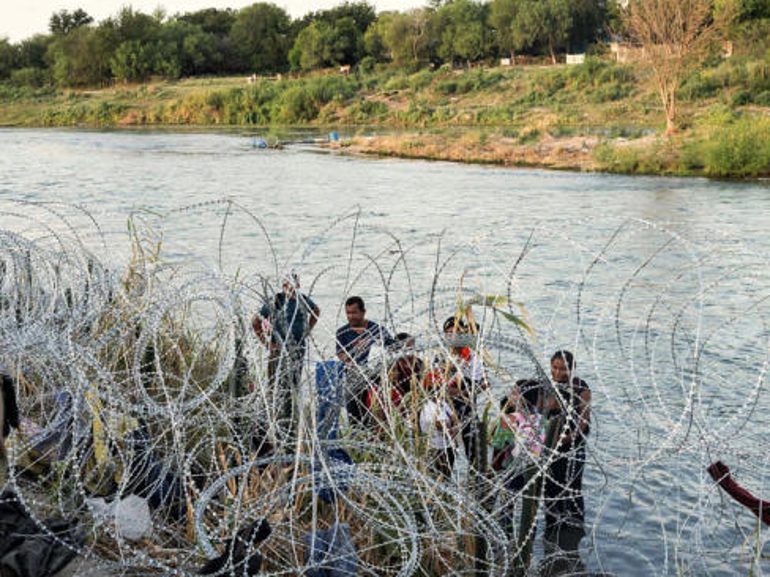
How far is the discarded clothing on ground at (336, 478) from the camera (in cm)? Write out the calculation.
Edge pixels: (332, 446), (332, 503)
Actual span ≈ 23.4 cm
Span in pixels = 503 - 446 = 57 px
Focal length ≈ 1070 px
Depth = focal length * actual span / span in pixels = 1070 * 23.4 / 57 = 439.3 cm
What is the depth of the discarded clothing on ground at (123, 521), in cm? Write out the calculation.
Edge pixels: (92, 518), (152, 518)
Actual span ≈ 26.7 cm
Span in pixels = 152 - 92 = 60 px
Depth = focal length * actual span / span in pixels = 1070 * 26.7 / 60 = 476.1 cm
